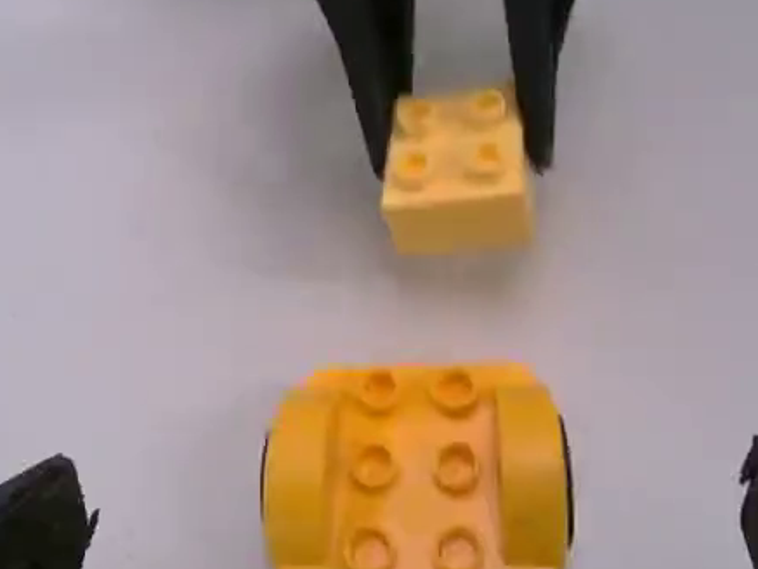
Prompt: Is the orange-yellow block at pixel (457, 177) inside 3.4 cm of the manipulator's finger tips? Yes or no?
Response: no

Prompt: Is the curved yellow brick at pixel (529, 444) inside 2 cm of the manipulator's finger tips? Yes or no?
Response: no

